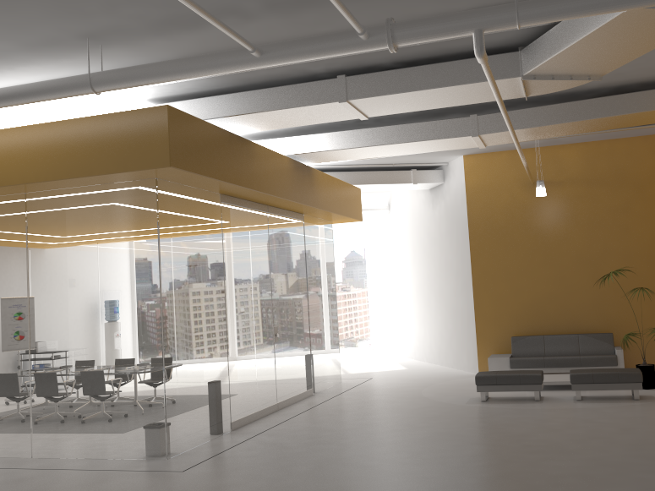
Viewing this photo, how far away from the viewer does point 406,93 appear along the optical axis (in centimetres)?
884

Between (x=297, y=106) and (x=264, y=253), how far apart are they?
335 cm

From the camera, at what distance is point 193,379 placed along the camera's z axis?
9.43m

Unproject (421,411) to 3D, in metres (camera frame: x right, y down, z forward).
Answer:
(1.37, 2.43, 10.99)

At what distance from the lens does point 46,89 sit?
25.2 ft

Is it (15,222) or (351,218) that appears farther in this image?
(351,218)

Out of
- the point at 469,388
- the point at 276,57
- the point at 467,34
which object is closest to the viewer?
the point at 467,34

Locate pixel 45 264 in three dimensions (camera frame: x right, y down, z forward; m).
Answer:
(-3.50, 0.24, 9.33)

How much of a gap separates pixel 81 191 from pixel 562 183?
31.4 ft

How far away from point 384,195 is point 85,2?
15035 mm

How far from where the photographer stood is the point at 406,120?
1200cm

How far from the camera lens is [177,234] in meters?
9.28

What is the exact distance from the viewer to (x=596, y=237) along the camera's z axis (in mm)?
14629

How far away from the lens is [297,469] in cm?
782

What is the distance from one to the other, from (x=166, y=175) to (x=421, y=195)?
10.2 meters

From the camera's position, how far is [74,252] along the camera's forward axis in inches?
362

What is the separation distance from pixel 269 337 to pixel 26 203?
167 inches

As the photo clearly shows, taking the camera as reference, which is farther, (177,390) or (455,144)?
(455,144)

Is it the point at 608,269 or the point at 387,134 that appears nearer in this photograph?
the point at 387,134

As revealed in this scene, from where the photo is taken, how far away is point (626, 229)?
47.4 ft

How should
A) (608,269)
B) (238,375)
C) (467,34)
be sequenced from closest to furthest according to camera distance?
(467,34), (238,375), (608,269)

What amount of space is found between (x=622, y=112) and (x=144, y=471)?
25.7 ft

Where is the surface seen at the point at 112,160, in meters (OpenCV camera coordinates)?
(-2.43, -0.96, 8.48)
